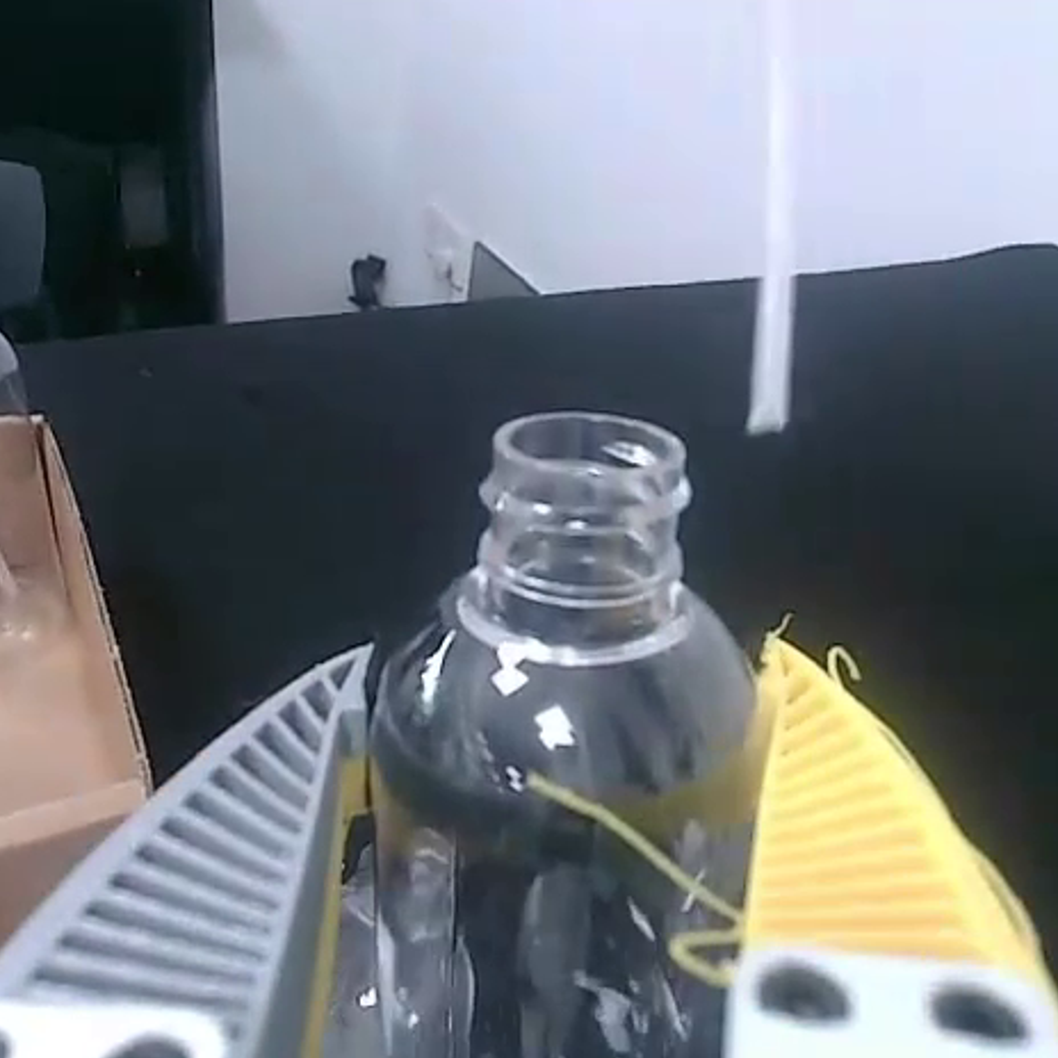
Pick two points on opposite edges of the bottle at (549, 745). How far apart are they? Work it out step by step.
True size ≈ 4.2 cm
Edge pixels: (372, 745), (762, 745)
Apparent size = 762 − 372 = 390 px
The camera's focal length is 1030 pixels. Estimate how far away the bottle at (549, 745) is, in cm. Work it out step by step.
Distance = focal length × true size ÷ apparent size = 1030 × 4.2 ÷ 390 = 11.1 cm
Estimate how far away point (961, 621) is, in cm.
37.7
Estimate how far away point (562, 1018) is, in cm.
11.1
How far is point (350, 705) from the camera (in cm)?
11.4
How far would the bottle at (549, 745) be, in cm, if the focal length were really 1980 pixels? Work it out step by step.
Distance = focal length × true size ÷ apparent size = 1980 × 4.2 ÷ 390 = 21.3 cm
